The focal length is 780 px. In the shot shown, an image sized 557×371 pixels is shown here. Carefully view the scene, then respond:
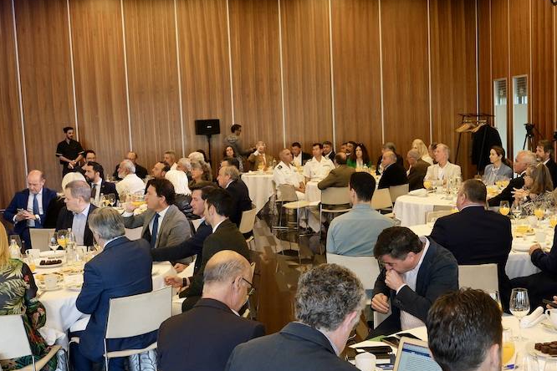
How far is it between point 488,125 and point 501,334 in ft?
44.6

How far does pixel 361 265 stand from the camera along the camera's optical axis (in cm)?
585

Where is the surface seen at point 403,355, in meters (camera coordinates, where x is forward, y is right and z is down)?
(2.75, 0.45, 0.61)

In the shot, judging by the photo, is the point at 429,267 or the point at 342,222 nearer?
the point at 429,267

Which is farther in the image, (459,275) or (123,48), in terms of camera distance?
(123,48)

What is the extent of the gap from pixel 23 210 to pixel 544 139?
30.9ft

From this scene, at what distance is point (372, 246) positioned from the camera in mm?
6286

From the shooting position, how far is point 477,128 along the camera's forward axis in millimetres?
16030

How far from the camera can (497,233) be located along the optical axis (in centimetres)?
548

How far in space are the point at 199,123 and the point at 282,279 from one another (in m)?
8.36

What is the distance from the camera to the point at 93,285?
497 cm

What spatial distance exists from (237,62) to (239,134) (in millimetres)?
1670

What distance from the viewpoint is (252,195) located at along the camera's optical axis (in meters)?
13.7

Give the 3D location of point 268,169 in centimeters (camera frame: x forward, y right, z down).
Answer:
(1546, -18, -32)

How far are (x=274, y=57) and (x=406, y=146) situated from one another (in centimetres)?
357

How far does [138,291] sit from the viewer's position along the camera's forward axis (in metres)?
5.16

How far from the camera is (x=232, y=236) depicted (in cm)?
556

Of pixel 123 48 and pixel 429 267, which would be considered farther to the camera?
pixel 123 48

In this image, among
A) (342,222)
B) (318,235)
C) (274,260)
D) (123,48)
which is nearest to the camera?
(342,222)

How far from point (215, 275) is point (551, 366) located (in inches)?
60.0

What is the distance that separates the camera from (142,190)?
35.7ft

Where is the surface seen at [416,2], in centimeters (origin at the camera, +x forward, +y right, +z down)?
(1745, 308, -407)

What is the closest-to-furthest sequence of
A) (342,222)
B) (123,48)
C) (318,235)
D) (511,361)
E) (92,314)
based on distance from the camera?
(511,361) < (92,314) < (342,222) < (318,235) < (123,48)
